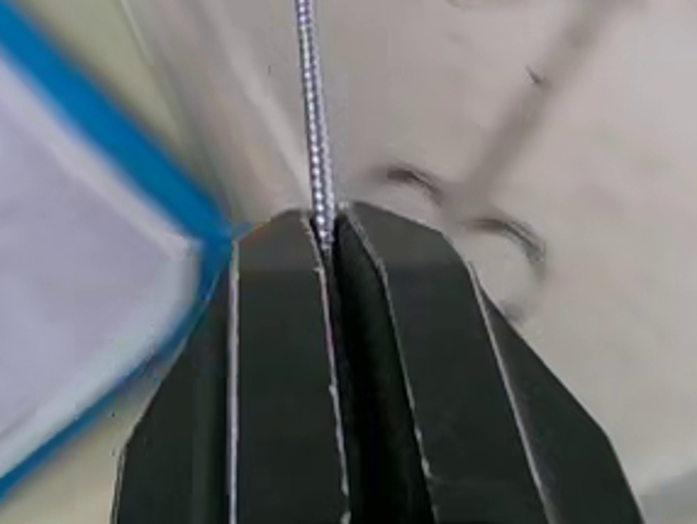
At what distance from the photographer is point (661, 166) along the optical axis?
24.0 cm

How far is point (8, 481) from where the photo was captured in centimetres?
15.9

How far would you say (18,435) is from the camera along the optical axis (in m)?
0.161

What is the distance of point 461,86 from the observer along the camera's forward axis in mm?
242

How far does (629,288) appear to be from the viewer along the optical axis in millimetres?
217

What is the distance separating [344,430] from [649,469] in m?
0.140

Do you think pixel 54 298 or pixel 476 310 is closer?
pixel 476 310

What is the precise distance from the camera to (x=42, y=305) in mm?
176

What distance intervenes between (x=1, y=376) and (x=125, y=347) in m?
0.023

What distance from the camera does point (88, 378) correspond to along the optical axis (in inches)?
6.68

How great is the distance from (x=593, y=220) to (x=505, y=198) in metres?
0.021

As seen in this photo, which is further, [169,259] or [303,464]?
[169,259]

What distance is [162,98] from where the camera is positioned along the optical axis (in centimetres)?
21.7

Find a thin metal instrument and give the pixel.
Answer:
(303, 15)

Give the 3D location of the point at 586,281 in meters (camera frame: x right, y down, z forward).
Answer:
(0.050, 0.004, 0.214)

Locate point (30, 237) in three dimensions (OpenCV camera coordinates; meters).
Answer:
(-0.063, -0.005, 0.184)

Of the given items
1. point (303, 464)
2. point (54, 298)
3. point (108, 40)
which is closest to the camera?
point (303, 464)

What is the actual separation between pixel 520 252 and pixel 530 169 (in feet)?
0.083
